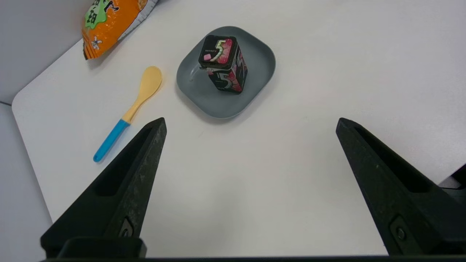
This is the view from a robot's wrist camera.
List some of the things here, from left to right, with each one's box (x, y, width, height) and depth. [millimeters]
- orange snack bag: [82, 0, 76, 60]; 405 mm
- yellow and blue spoon: [93, 66, 69, 96]; 390 mm
- gray plate: [177, 26, 99, 92]; 351 mm
- black gum box: [198, 35, 50, 59]; 277 mm

